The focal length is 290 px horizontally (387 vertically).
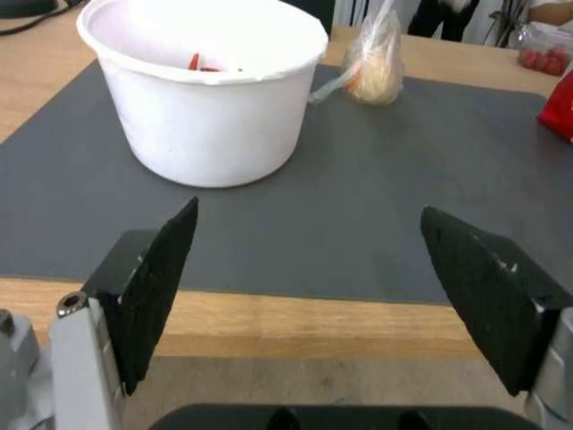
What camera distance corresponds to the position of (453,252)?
10.2 cm

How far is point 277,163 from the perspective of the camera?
0.290m

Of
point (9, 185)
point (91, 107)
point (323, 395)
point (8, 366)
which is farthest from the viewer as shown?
point (323, 395)

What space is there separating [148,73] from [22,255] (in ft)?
0.433

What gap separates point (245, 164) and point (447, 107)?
0.372 m

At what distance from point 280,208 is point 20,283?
0.191 m

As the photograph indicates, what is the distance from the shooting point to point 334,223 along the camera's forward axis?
263 millimetres

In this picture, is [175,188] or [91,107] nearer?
[175,188]

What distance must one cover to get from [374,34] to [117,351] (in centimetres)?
43.6

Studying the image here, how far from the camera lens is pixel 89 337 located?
67 mm

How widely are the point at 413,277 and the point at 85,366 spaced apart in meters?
0.228

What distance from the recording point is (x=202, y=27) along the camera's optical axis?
0.367 metres

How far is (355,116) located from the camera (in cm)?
40.1

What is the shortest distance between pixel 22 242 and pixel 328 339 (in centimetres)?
22.8

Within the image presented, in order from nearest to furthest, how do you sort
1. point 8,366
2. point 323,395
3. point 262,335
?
point 8,366 < point 262,335 < point 323,395

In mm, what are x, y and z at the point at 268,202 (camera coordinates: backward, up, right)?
(-269, 11, -15)

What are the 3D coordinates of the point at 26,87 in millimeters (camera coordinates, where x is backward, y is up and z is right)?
(-345, 119, -313)

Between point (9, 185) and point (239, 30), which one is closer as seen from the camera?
point (9, 185)

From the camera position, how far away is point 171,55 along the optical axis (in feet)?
1.165

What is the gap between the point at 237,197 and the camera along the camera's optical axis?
268 millimetres

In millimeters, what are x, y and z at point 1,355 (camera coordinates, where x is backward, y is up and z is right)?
(-67, -24, -66)

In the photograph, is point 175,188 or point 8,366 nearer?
point 8,366

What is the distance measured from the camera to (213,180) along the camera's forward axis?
0.261 meters
